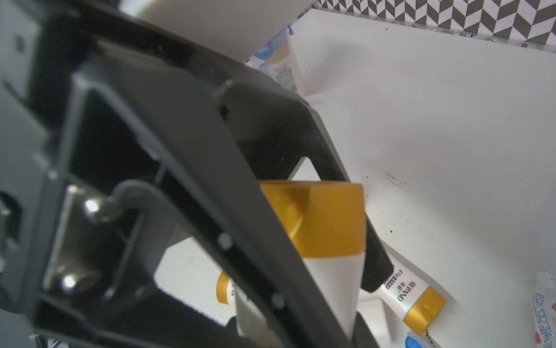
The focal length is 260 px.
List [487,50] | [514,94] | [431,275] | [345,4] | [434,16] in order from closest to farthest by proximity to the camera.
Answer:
[431,275]
[514,94]
[487,50]
[434,16]
[345,4]

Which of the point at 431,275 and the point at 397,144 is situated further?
the point at 397,144

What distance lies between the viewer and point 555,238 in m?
0.248

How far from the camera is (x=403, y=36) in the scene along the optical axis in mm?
516

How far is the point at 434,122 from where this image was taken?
1.225ft

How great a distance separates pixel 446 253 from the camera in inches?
10.80

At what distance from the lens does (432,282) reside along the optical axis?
26.4 cm

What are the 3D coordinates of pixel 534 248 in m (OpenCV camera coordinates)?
(0.250, 0.067, 0.250)

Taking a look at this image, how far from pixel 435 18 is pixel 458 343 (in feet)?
1.630

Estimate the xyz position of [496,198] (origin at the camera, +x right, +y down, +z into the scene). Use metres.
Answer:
(0.244, 0.025, 0.287)

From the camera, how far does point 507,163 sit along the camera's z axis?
0.305 metres

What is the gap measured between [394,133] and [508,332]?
25.0 cm

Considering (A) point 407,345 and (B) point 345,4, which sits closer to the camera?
(A) point 407,345

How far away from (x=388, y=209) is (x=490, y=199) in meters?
0.107

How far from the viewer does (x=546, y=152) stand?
0.972 ft

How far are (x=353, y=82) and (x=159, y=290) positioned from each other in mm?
490

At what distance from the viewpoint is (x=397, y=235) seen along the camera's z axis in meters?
0.302
